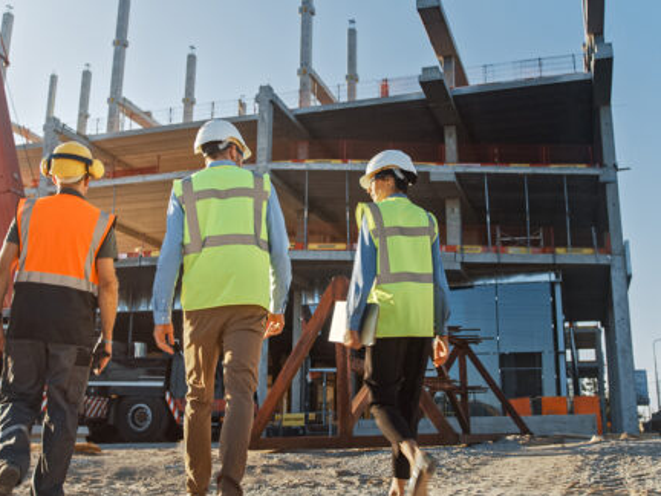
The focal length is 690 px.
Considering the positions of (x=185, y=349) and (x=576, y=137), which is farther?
(x=576, y=137)

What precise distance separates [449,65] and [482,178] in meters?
4.71

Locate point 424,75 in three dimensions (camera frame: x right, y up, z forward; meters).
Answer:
(2.95, 5.41, 21.94)

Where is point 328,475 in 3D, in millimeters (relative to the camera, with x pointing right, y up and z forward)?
(-15, -1374, 4167)

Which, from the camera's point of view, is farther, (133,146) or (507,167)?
(133,146)

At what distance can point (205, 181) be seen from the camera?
112 inches

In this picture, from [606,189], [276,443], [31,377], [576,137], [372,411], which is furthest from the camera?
[576,137]

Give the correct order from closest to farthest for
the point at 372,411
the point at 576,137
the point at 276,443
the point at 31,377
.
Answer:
1. the point at 31,377
2. the point at 372,411
3. the point at 276,443
4. the point at 576,137

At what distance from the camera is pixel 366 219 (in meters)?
3.24

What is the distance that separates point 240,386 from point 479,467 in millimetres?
2350

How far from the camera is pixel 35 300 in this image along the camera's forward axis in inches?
103

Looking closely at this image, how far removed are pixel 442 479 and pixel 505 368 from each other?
1823 centimetres

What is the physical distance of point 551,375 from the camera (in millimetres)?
20933

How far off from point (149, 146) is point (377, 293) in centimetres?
2647

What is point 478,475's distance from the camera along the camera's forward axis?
4.00 metres

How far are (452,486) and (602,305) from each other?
2632 cm

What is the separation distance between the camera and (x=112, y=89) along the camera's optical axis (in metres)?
33.0

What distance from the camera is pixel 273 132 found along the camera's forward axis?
25771 mm

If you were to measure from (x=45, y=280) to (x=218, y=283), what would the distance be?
26.5 inches

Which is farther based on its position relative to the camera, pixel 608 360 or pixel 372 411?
pixel 608 360

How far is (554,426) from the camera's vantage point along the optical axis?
702 inches

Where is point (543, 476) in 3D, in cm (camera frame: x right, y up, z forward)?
(114, -122, 372)

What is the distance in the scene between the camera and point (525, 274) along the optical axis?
22.1 metres
